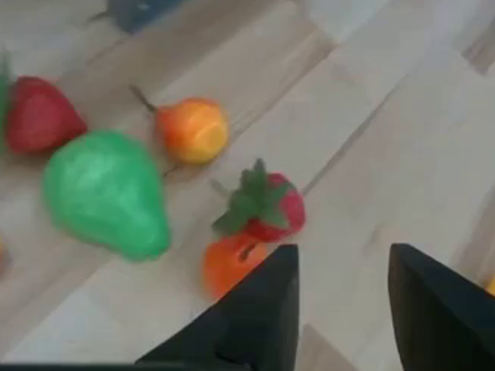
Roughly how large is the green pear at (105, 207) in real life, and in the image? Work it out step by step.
Physical span ≈ 5.0 cm
Edges: (93, 131), (113, 249)
Span in pixels = √((113 - 93)² + (249 - 131)²) = 120 px
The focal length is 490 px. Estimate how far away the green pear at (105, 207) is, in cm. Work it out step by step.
Distance = focal length × physical span / span in pixels = 490 × 5.0 / 120 = 20.4 cm
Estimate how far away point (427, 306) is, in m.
0.081
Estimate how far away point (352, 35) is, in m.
0.315
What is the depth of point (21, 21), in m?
0.231
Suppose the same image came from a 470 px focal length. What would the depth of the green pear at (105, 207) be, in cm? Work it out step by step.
Distance = focal length × physical span / span in pixels = 470 × 5.0 / 120 = 19.6 cm
